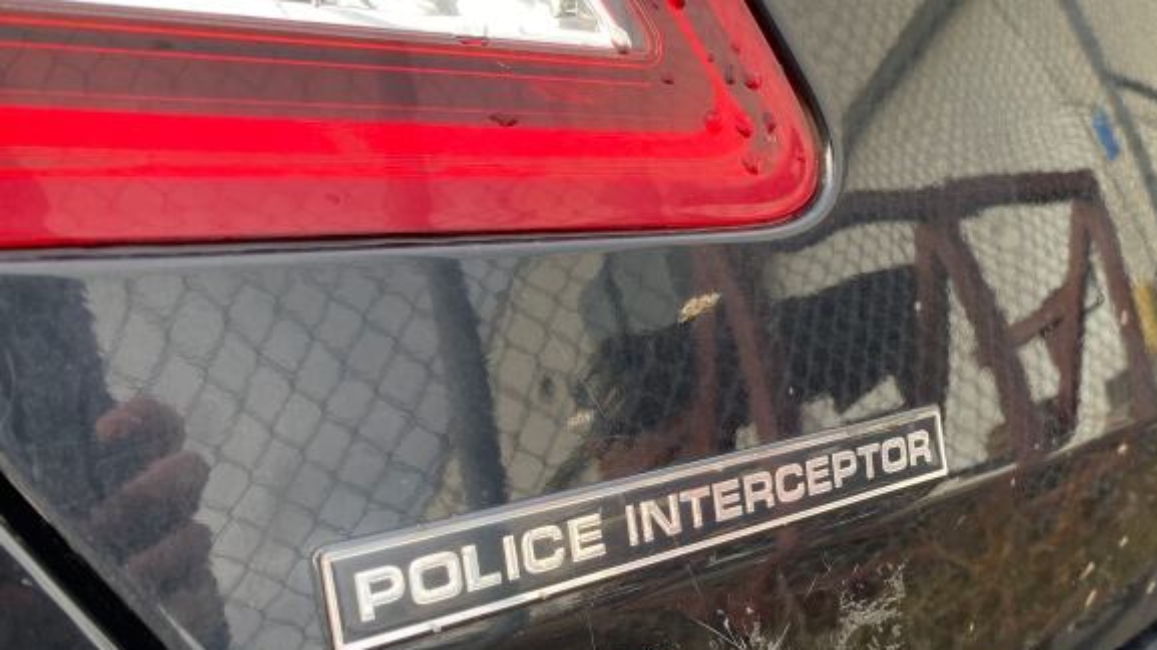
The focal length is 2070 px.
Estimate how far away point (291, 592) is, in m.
0.559
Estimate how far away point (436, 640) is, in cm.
58.0
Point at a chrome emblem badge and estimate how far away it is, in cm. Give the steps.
Position in the image: (610, 528)
Edges: (327, 606), (941, 438)
Size in the image = √((941 − 327)² + (606 − 438)²) = 637 px
Actual size ≈ 18.5 cm
Distance from the camera = focal length × actual size / size in the image = 2070 × 18.5 / 637 = 60.1 cm
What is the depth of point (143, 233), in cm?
53.8
